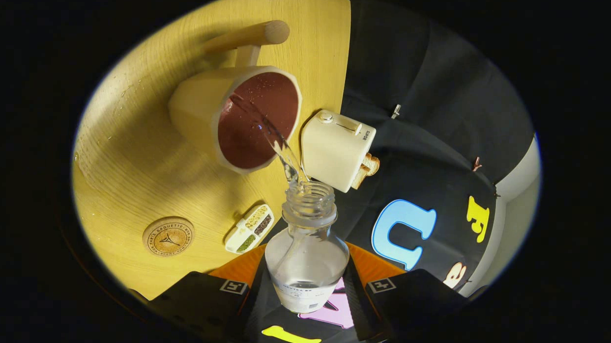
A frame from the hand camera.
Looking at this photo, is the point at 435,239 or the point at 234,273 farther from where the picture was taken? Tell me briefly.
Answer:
The point at 435,239, I'd say.
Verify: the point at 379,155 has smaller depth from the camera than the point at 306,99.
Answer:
No
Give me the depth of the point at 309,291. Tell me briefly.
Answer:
I'd say 85mm.
